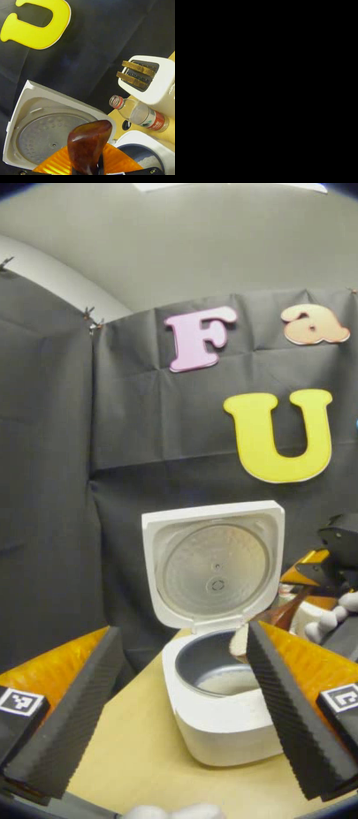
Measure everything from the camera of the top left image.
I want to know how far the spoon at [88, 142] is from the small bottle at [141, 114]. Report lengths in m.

Around 0.235 m.

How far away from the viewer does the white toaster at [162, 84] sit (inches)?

Maybe 8.9 in.

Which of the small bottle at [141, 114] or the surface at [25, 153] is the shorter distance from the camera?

The surface at [25, 153] is closest.

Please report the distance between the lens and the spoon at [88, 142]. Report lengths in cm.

Roughly 7.5 cm from the viewpoint.

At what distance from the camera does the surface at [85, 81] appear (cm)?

55.5 cm, roughly.

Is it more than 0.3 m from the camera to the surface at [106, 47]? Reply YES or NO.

YES

